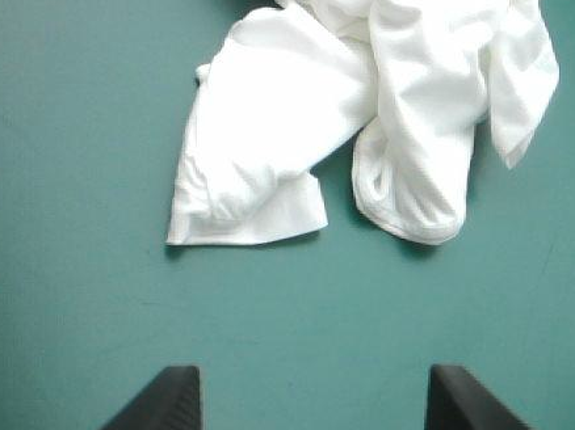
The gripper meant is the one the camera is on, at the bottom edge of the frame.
Prompt: Lateral offset direction of the cloth at (406,49) relative to the TCP: left or right? Tell me briefly.
Response: Right!

Prompt: what's the forward distance to the cloth at (406,49) from the fingertips along the approach axis
Tell me briefly.
Response: About 215 millimeters.

Prompt: Up or down in my own frame, to aim at the cloth at (406,49)? Tell me briefly.
Response: Up, toward the cloth at (406,49).

